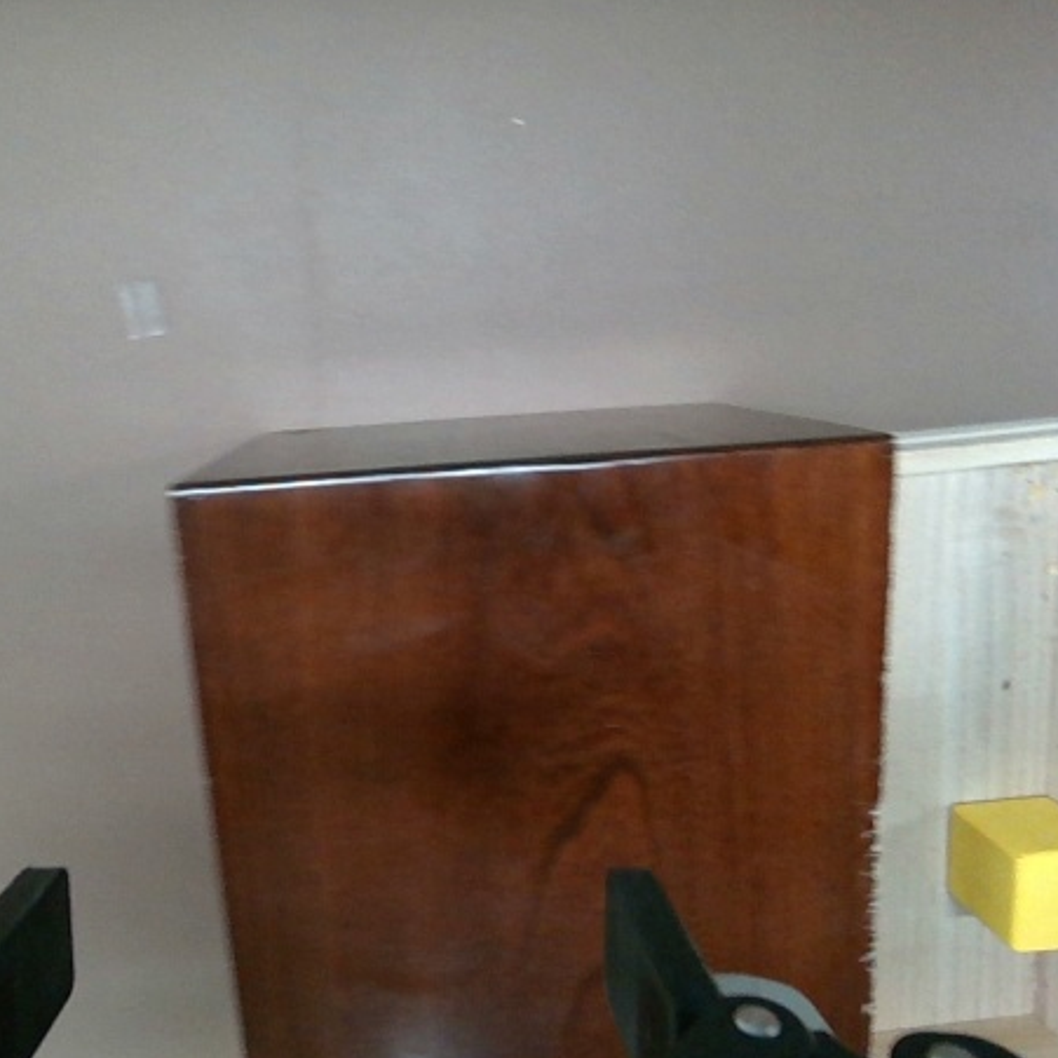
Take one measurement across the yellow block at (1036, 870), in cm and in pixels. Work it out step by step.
Real size ≈ 6.8 cm
Edges: (1036, 798), (1036, 948)
Apparent size = 948 - 798 = 150 px
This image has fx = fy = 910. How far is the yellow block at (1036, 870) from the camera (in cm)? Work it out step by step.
Distance from the camera = focal length × real size / apparent size = 910 × 6.8 / 150 = 41.3 cm
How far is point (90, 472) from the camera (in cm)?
52.5
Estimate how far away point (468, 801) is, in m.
0.34
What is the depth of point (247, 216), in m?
0.49
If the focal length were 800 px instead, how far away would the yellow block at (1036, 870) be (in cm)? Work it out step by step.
Distance from the camera = focal length × real size / apparent size = 800 × 6.8 / 150 = 36.3 cm
